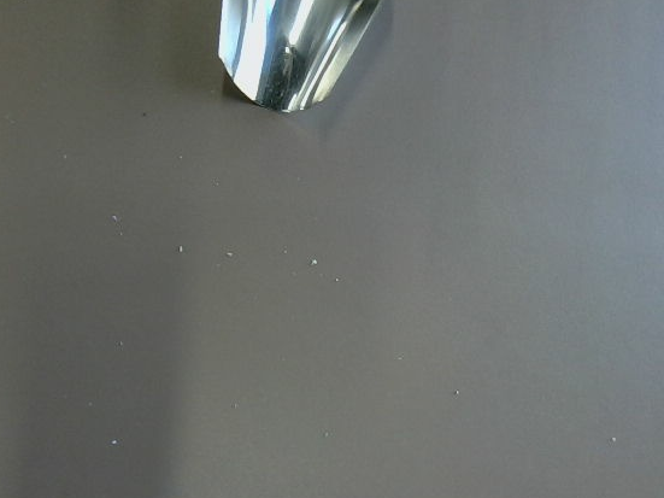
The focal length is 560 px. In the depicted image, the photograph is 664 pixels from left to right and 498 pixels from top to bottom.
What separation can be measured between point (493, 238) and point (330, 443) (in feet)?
0.545

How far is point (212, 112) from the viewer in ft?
1.135

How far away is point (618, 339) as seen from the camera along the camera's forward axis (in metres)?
0.364

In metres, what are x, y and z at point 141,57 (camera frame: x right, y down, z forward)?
(-0.116, -0.117, 0.343)

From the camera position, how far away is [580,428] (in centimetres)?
36.0

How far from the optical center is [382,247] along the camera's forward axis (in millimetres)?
353

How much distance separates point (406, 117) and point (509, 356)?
0.167m

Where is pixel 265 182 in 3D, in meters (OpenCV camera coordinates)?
(-0.041, -0.041, 0.347)

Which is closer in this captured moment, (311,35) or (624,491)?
(311,35)

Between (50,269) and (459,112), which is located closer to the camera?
(50,269)

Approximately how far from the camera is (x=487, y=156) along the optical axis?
36.1cm

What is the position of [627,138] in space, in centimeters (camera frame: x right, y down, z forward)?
(19.6, -7.4, 37.0)

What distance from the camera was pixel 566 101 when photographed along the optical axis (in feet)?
1.205

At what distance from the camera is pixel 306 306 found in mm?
347

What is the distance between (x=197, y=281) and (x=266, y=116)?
0.364 ft

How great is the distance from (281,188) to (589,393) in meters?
0.241

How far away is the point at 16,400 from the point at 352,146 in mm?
253

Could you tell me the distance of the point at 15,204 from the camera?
33.2cm

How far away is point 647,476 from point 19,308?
41.2 centimetres

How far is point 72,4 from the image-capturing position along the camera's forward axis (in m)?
0.340
